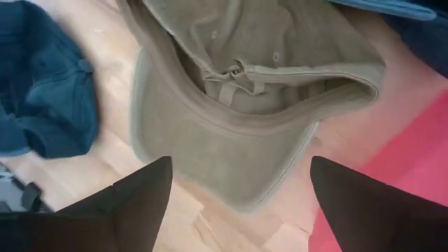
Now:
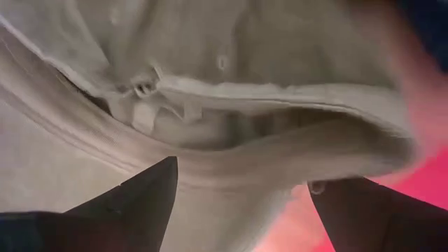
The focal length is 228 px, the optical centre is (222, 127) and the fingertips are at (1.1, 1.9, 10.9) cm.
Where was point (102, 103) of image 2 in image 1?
[204, 86]
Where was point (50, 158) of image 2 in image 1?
[173, 118]
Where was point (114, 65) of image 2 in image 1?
[215, 62]
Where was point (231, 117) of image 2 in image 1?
[282, 90]
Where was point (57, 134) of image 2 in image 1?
[178, 103]
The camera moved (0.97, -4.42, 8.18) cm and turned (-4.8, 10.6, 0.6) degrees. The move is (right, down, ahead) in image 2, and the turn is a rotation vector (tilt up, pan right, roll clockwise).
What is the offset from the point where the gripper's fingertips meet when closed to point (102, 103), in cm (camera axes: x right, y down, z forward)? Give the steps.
In image 1: (204, 86)
Lens distortion: small
With the camera's turn undone = (204, 86) rotated by (4.8, -10.6, -0.6) degrees = (159, 65)
Shift in x = 159 - 102 = 57 px
Pixels from centre = 159 - 222 = -63 px
Depth = (focal length * move right - pixels from centre * move ahead) / shift = (228 * 0.97 - (-63) * 8.18) / 57 = (221.16 - (-515.34)) / 57 = 736.5 / 57 = 12.9 cm
Right of the camera = (x - centre x) * depth / focal length = (102 - 222) * 12.9 / 228 = -6.8 cm
Down from the camera = (y - centre y) * depth / focal length = (103 - 127) * 12.9 / 228 = -1.4 cm
From the fingertips = (right, down, depth) - fingertips = (-6.8, -1.4, 12.9) - (1.1, 1.9, 10.9) = (-7.9, -3.3, 2.0) cm
Between the fingers? no
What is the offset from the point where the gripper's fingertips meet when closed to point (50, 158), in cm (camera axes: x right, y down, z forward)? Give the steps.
In image 1: (173, 118)
Lens distortion: small
With the camera's turn undone = (173, 118) rotated by (4.8, -10.6, -0.6) degrees = (126, 98)
Shift in x = 126 - 50 = 76 px
Pixels from centre = 126 - 222 = -96 px
Depth = (focal length * move right - pixels from centre * move ahead) / shift = (228 * 0.97 - (-96) * 8.18) / 76 = (221.16 - (-785.28)) / 76 = 1006.44 / 76 = 13.2 cm
Right of the camera: about -10.1 cm
Down from the camera: about 1.8 cm
From the fingertips = (right, down, depth) - fingertips = (-10.1, 1.8, 13.2) - (1.1, 1.9, 10.9) = (-11.2, -0.1, 2.3) cm
Between the fingers? no
